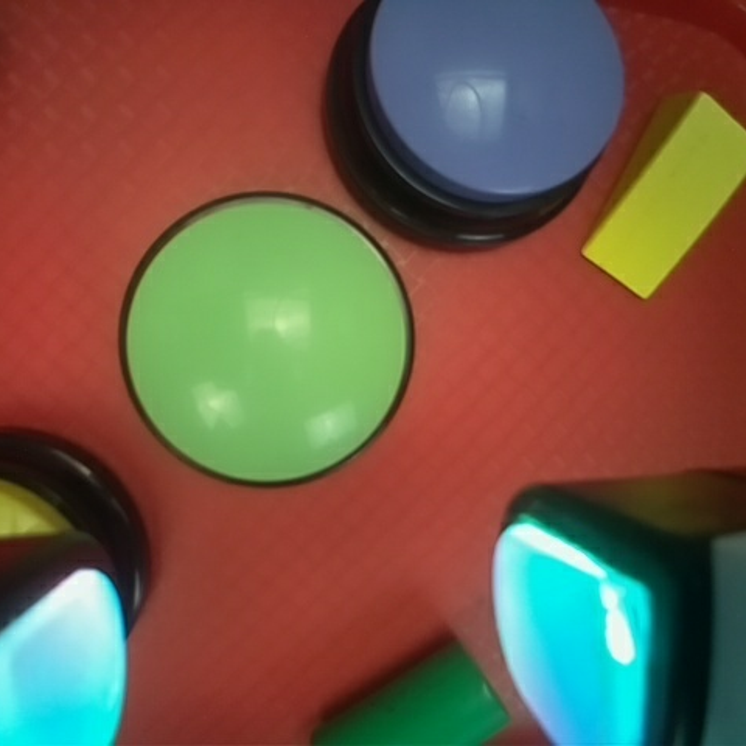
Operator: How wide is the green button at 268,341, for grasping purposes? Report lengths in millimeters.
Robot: About 73 millimeters.
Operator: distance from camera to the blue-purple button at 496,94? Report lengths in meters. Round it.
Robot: About 0.13 meters.
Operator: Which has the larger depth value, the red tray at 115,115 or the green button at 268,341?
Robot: The red tray.
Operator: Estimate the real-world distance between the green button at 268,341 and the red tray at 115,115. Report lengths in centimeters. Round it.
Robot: About 9 centimeters.
